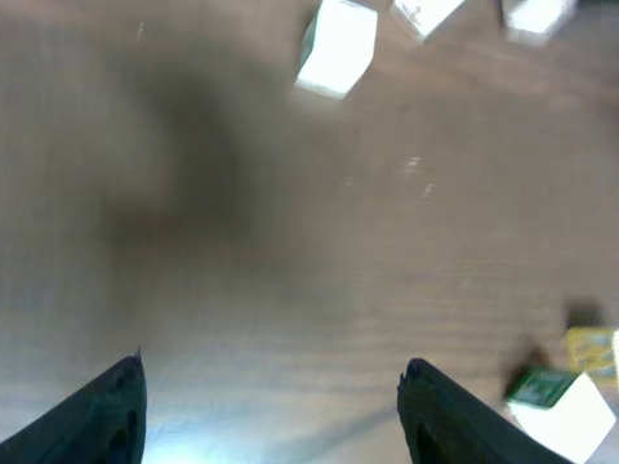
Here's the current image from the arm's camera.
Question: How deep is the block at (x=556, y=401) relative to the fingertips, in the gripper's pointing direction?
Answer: The fingertips would draw even with the block at (x=556, y=401) after a forward move of 7.8 cm.

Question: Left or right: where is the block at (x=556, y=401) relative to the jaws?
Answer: To bring the tool in line with the block at (x=556, y=401), nudge it right.

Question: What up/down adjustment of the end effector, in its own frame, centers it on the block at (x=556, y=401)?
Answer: The TCP, moving up or down in the tool frame to center on the block at (x=556, y=401), needs to go 9.4 cm down.

